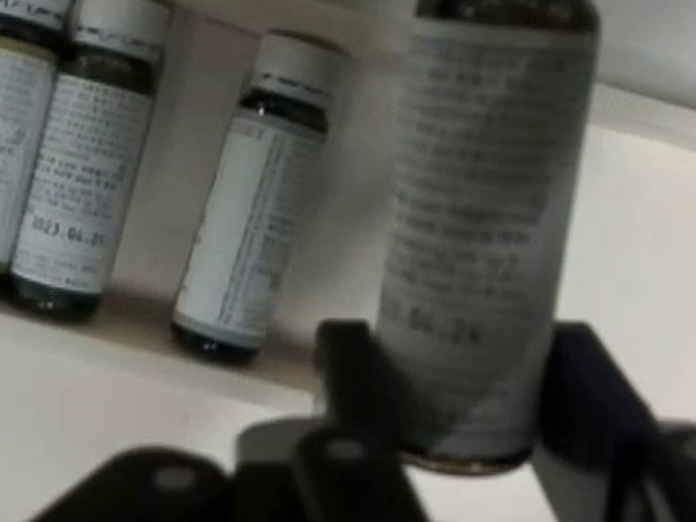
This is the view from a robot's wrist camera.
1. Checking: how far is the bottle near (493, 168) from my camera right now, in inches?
6.2
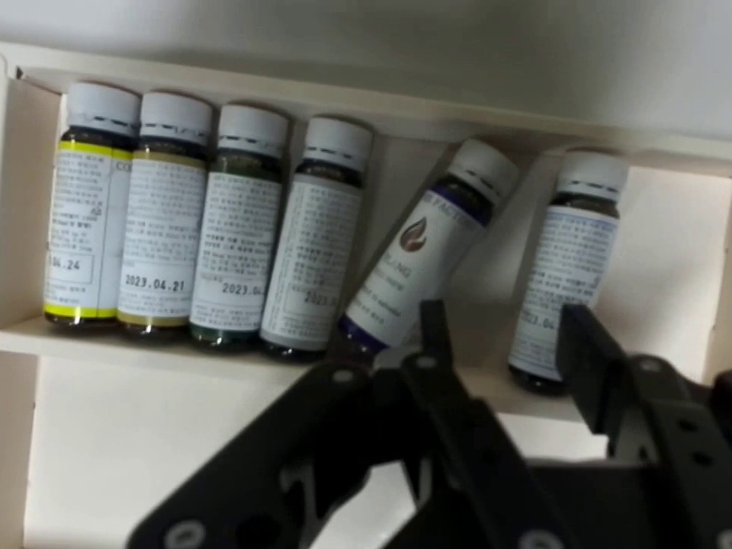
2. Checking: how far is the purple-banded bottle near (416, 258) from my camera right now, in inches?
7.0
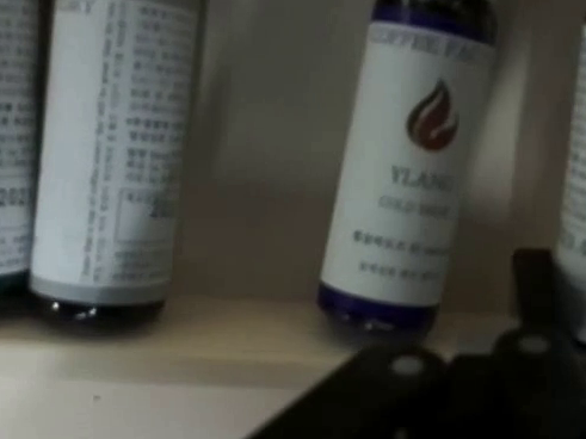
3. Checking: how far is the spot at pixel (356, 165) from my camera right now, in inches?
6.1
